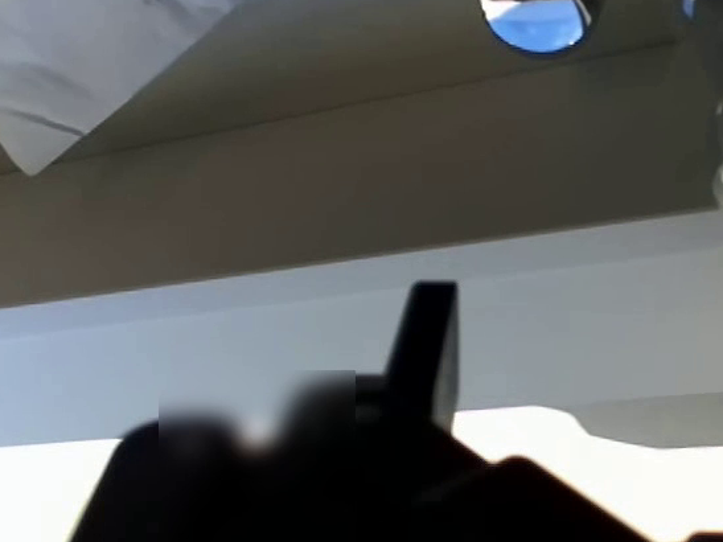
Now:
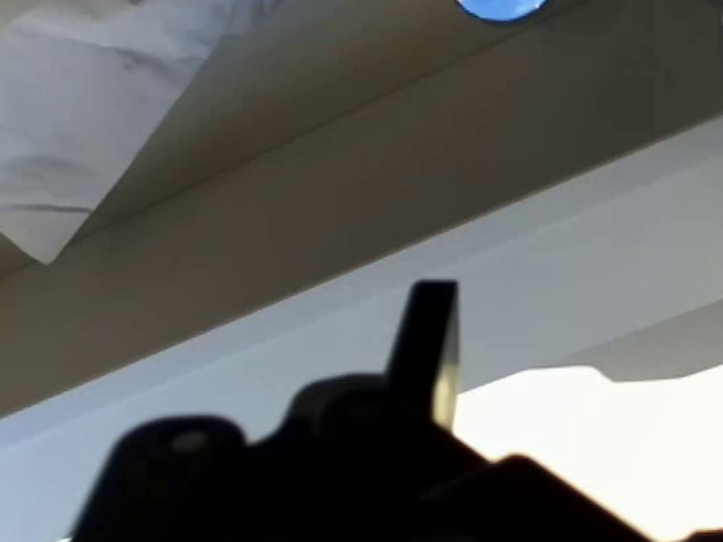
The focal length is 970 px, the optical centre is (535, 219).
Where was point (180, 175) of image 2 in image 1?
[188, 120]
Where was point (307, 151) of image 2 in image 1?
[315, 130]
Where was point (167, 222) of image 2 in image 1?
[161, 164]
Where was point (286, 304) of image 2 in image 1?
[241, 281]
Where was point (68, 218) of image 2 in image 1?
[58, 136]
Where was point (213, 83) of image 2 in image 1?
[238, 39]
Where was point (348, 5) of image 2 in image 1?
out of view
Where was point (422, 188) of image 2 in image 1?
[409, 199]
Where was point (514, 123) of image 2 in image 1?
[520, 158]
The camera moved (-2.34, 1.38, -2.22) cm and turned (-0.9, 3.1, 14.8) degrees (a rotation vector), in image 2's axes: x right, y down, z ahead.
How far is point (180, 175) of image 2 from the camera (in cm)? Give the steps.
Match in image 1: (188, 120)
Lens distortion: small
Without the rotation = (188, 120) rotated by (0.9, -3.1, -14.8) degrees = (112, 203)
Shift in x = 112 - 180 = -68 px
Pixels from centre = 112 - 535 = -423 px
Depth = (focal length · move right - pixels from centre · move ahead) / shift = (970 · (-2.34) - (-423) · (-2.22)) / (-68) = (-2269.8 - 939.06) / (-68) = -3208.86 / (-68) = 47.2 cm
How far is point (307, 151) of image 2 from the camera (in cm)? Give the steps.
Match in image 1: (315, 130)
Lens distortion: small
Without the rotation = (315, 130) rotated by (0.9, -3.1, -14.8) degrees = (242, 180)
Shift in x = 242 - 307 = -65 px
Pixels from centre = 242 - 535 = -293 px
Depth = (focal length · move right - pixels from centre · move ahead) / shift = (970 · (-2.34) - (-293) · (-2.22)) / (-65) = (-2269.8 - 650.46) / (-65) = -2920.26 / (-65) = 44.9 cm
